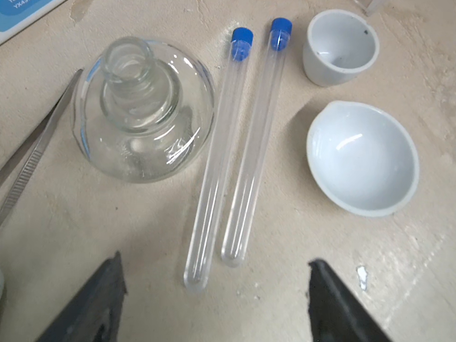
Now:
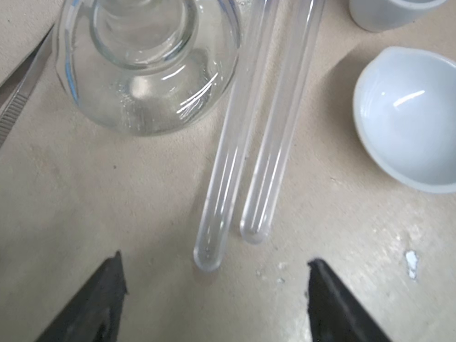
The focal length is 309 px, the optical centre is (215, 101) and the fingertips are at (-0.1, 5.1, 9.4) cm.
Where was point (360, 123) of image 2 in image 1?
[312, 163]
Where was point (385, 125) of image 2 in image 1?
[332, 163]
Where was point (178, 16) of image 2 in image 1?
[167, 90]
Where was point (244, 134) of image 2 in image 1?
[223, 175]
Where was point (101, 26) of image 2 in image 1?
[109, 100]
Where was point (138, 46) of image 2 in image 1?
[137, 114]
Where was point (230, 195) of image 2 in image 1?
[212, 227]
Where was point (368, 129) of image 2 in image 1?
[319, 167]
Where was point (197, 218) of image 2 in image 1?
[186, 248]
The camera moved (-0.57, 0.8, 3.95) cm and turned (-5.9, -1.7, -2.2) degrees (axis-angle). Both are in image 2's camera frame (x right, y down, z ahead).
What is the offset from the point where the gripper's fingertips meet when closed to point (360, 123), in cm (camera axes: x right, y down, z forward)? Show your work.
Match in image 1: (312, 163)
Lens distortion: small
Without the rotation = (312, 163) rotated by (5.9, 1.7, 2.2) degrees = (319, 135)
Parallax in x = 319 − 360 = -41 px
Pixels from centre = 319 − 215 = 104 px
Depth = (focal length × move right − pixels from centre × move ahead) / parallax = (309 × (-0.57) − 104 × 3.95) / (-41) = (-176.13 − 410.8) / (-41) = -586.93 / (-41) = 14.3 cm
Right of the camera = (x − centre x) × depth / focal length = (360 − 215) × 14.3 / 309 = 6.7 cm
Down from the camera = (y − centre y) × depth / focal length = (123 − 101) × 14.3 / 309 = 1.0 cm
Offset = (right, down, depth) − fingertips = (6.7, 1.0, 14.3) − (-0.1, 5.1, 9.4) = (6.8, -4.1, 4.9) cm
Between the fingers? no
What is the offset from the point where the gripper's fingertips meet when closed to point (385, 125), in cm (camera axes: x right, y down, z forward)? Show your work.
Match in image 1: (332, 163)
Lens distortion: small
Without the rotation = (332, 163) rotated by (5.9, 1.7, 2.2) degrees = (339, 136)
Parallax in x = 339 − 385 = -46 px
Pixels from centre = 339 − 215 = 124 px
Depth = (focal length × move right − pixels from centre × move ahead) / parallax = (309 × (-0.57) − 124 × 3.95) / (-46) = (-176.13 − 489.8) / (-46) = -665.93 / (-46) = 14.5 cm
Right of the camera = (x − centre x) × depth / focal length = (385 − 215) × 14.5 / 309 = 8.0 cm
Down from the camera = (y − centre y) × depth / focal length = (125 − 101) × 14.5 / 309 = 1.1 cm
Offset = (right, down, depth) − fingertips = (8.0, 1.1, 14.5) − (-0.1, 5.1, 9.4) = (8.1, -4.0, 5.1) cm
Between the fingers? no
